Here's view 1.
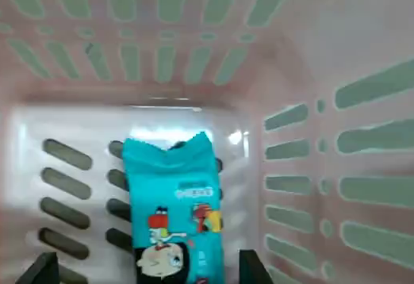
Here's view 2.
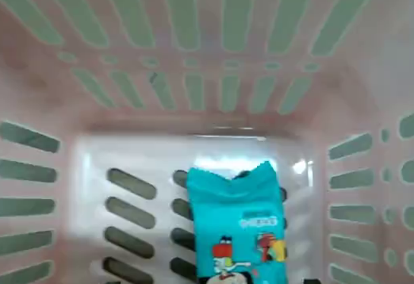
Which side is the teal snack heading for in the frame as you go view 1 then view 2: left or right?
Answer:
right
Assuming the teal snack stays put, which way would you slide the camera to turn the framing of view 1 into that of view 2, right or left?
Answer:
left
